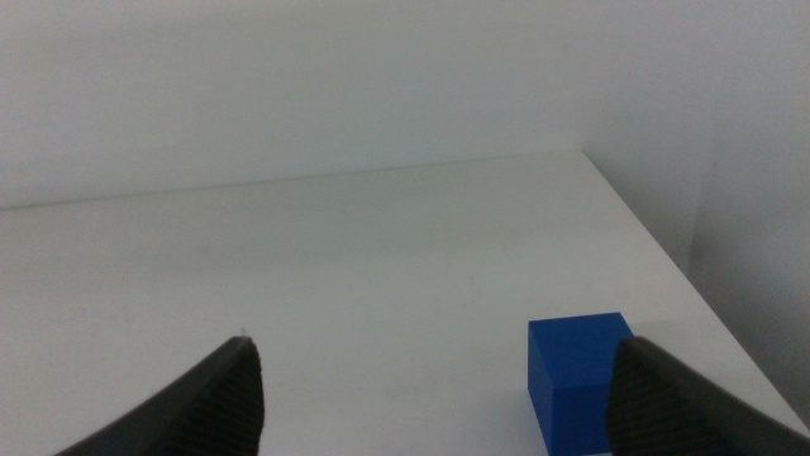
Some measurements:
For alignment with the blue cube @ x=581, y=379, would you move the gripper left or right?
1) left 2) right
2
29 centimeters forward along the gripper axis — would that still leave it short of the blue cube @ x=581, y=379?
1) No 2) Yes
1
